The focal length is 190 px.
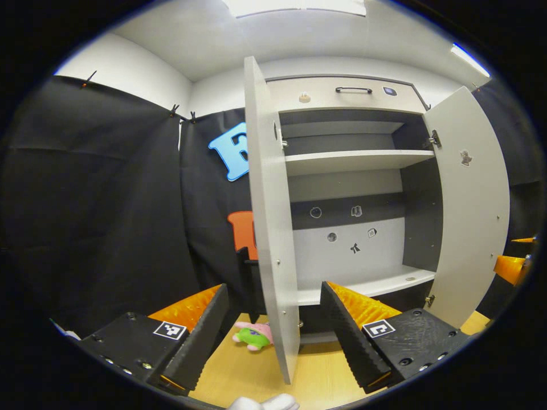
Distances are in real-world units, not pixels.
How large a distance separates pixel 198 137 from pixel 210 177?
0.983 feet

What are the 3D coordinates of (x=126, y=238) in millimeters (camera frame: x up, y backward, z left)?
(-161, -585, 633)

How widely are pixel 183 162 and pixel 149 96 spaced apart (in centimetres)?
85.6

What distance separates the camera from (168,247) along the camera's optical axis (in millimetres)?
788

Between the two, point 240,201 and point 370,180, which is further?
point 240,201

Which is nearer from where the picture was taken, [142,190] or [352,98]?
[352,98]

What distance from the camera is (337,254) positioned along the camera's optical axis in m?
0.608

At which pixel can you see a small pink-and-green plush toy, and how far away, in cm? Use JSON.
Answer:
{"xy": [254, 335], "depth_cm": 44.0}

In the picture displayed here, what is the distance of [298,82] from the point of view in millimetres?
359

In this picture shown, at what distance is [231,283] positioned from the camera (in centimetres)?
86.6

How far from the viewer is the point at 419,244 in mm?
460

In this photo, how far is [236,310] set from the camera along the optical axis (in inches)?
33.92

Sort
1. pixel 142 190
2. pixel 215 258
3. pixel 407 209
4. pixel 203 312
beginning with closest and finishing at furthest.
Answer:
1. pixel 203 312
2. pixel 407 209
3. pixel 142 190
4. pixel 215 258

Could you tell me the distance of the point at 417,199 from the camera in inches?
18.67

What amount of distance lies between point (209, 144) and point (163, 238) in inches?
23.75

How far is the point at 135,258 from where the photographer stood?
60.3 cm

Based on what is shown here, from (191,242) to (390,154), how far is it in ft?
3.172

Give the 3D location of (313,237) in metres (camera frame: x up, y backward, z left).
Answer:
(-0.128, -0.617, -0.141)
